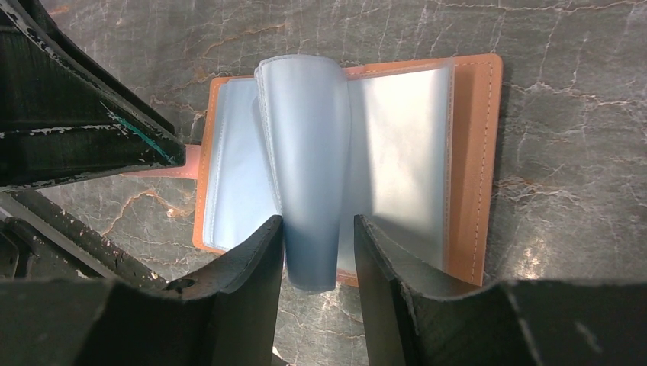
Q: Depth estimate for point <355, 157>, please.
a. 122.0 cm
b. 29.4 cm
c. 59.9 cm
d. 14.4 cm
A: d
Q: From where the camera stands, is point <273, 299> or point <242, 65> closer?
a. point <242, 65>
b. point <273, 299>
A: b
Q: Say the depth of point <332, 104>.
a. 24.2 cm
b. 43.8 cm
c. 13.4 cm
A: c
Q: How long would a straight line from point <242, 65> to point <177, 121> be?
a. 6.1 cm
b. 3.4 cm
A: a
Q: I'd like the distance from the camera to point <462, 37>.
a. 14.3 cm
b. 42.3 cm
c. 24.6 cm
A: a
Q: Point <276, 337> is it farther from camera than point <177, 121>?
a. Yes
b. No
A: b
